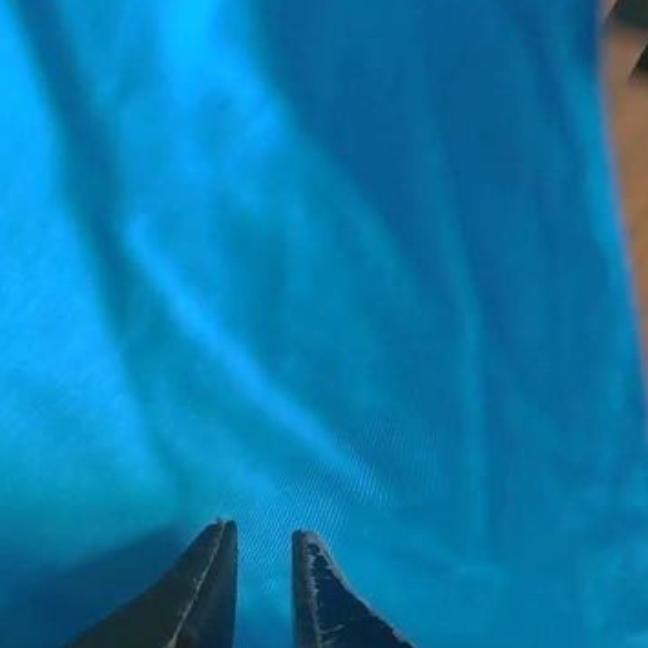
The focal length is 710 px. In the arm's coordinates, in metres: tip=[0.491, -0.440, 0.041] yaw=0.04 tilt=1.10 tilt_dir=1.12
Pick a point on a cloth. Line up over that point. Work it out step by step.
Cloth: at (90, 271)
Spot straight below the gripper: (216, 535)
Offset right in the picture ≈ -0.033 m
Offset up in the picture ≈ 0.053 m
Picture right, in the arm's axes = (cos(yaw), sin(yaw)) = (cos(0.04), sin(0.04)) = (0.999, 0.040)
Picture up, in the arm's axes = (-sin(yaw), cos(yaw)) = (-0.040, 0.999)
Move = offset right × picture right + offset up × picture up = -0.033 × (0.999, 0.040) + 0.053 × (-0.040, 0.999) = (-0.035, 0.052) m
New position = tip + move = (0.491, -0.440) + (-0.035, 0.052) = (0.456, -0.388) m
Length of the move = √((-0.035)² + 0.052²) = 0.063 m
Lined up before the move (within 0.02 m)? 0.063 ≥ 0.02, so no
